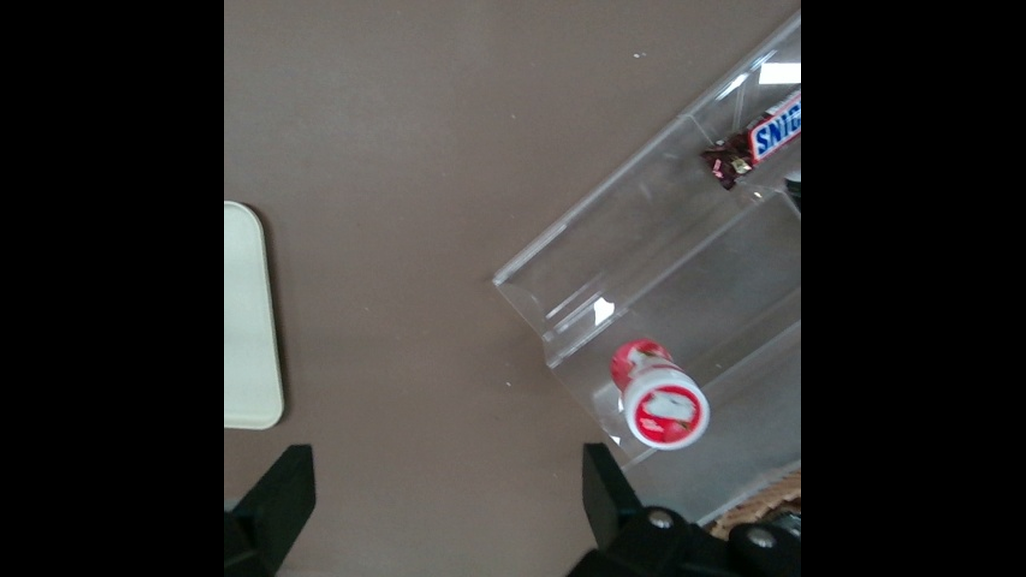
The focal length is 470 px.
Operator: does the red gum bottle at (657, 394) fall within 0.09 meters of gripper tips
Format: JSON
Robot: {"result": false}
